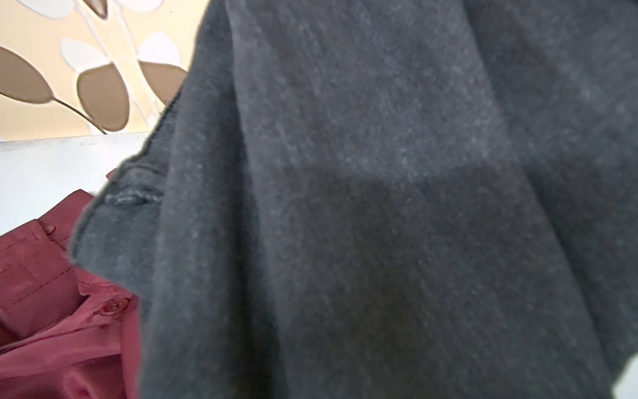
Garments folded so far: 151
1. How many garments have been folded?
151 garments.
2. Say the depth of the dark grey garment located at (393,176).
The dark grey garment located at (393,176) sits 6.6 centimeters from the camera.
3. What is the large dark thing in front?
It is a piece of dark grey fabric, likely a garment.
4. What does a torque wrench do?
It tightens a bolt or nut to a set torque.
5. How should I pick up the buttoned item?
Pinch a fold of cloth gently, avoiding the buttons.
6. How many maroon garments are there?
There is one maroon garment.
